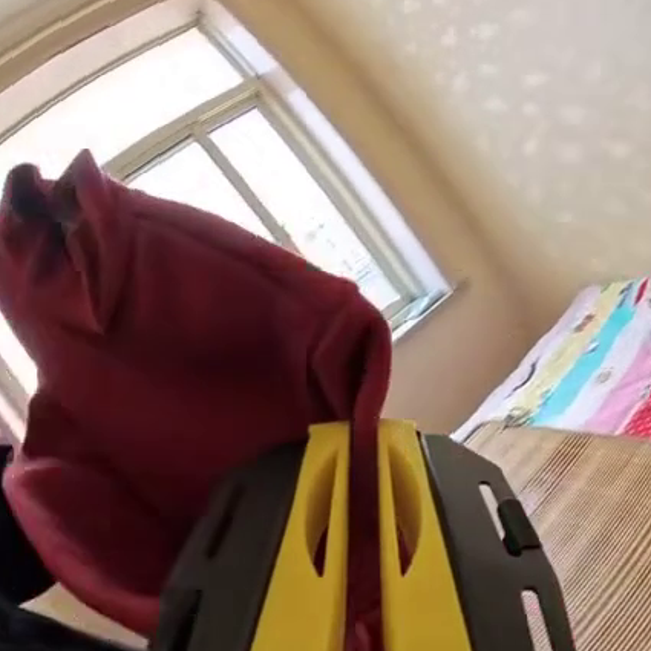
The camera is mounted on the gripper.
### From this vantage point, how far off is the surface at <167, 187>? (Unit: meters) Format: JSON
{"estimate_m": 2.08}

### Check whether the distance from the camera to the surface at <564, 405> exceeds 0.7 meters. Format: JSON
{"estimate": true}

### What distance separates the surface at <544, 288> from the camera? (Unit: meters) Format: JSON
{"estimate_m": 1.99}

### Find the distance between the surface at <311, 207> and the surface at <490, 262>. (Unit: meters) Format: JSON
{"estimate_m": 0.97}

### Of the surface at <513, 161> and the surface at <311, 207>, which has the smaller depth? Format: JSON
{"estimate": "surface at <513, 161>"}

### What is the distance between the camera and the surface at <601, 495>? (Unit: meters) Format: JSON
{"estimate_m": 0.77}

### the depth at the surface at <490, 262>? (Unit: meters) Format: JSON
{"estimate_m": 2.16}

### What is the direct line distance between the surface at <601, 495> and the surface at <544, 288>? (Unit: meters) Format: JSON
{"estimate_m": 1.42}

